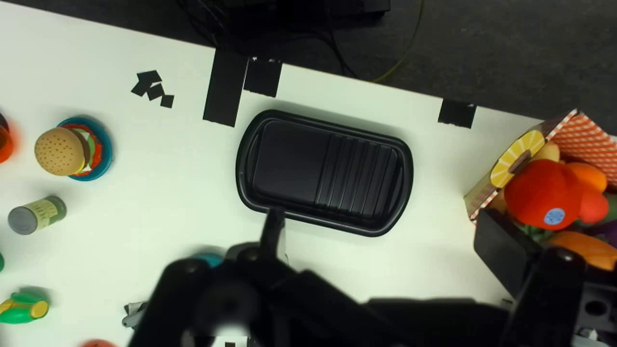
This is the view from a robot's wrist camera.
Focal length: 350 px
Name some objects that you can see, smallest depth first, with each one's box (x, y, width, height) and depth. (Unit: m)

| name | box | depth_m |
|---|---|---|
| red plush toy | [504, 160, 79, 70] | 0.397 |
| cardboard picnic box | [464, 109, 153, 115] | 0.449 |
| orange plush vegetable | [566, 162, 41, 31] | 0.467 |
| toy hamburger | [35, 117, 77, 64] | 0.502 |
| toy food can | [8, 196, 59, 39] | 0.512 |
| black tape piece | [438, 99, 38, 30] | 0.517 |
| black tape piece | [243, 57, 39, 40] | 0.520 |
| black tape piece | [203, 49, 45, 78] | 0.521 |
| black tape piece | [131, 70, 31, 26] | 0.529 |
| black tape piece | [147, 83, 18, 18] | 0.531 |
| black tape piece | [161, 95, 13, 13] | 0.533 |
| black baking tray | [236, 110, 177, 127] | 0.535 |
| blue toy plate | [58, 117, 55, 65] | 0.538 |

